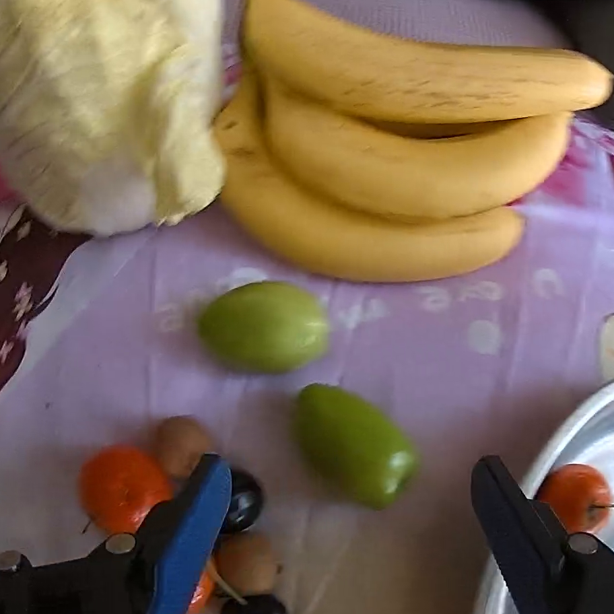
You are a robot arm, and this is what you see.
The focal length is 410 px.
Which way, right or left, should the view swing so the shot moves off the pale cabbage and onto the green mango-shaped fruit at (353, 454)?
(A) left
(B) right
(B) right
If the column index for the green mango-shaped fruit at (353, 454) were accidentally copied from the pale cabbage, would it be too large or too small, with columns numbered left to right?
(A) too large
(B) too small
(B) too small
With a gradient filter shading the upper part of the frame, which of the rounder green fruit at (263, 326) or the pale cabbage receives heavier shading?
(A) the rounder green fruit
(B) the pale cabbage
(B) the pale cabbage
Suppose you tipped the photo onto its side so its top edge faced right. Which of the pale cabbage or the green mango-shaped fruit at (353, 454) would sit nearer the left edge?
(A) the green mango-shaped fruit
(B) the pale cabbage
(A) the green mango-shaped fruit
